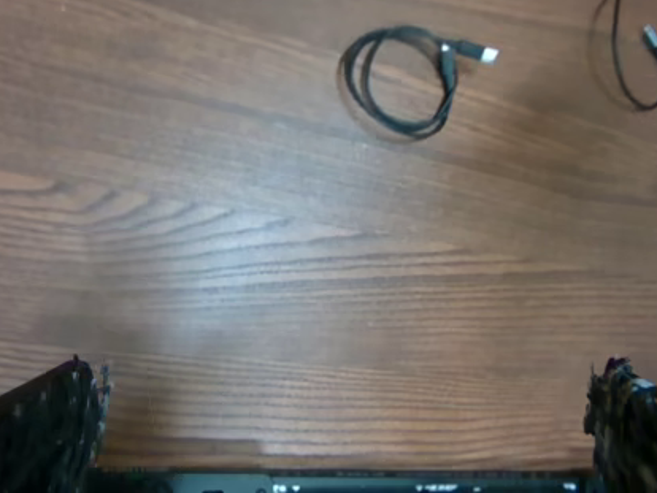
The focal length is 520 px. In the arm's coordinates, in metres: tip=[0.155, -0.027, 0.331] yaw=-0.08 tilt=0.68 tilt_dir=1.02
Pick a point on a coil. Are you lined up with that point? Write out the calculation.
Coil: at (402, 76)
Where the gripper would land, going straight down: (200, 304)
Gap right in the picture ≈ 0.178 m
Gap up in the picture ≈ 0.218 m
Picture right, in the arm's axes = (cos(yaw), sin(yaw)) = (cos(-0.08), sin(-0.08)) = (0.997, -0.080)
Picture up, in the arm's axes = (-sin(yaw), cos(yaw)) = (0.080, 0.997)
Move = gap right · picture right + gap up · picture up = 0.178 · (0.997, -0.080) + 0.218 · (0.080, 0.997) = (0.195, 0.203) m
Goal = tip + move = (0.155, -0.027) + (0.195, 0.203) = (0.350, 0.176) m
Length of the move = √(0.195² + 0.203²) = 0.281 m
Lined up (within 0.02 m)? 0.281 ≥ 0.02, so no
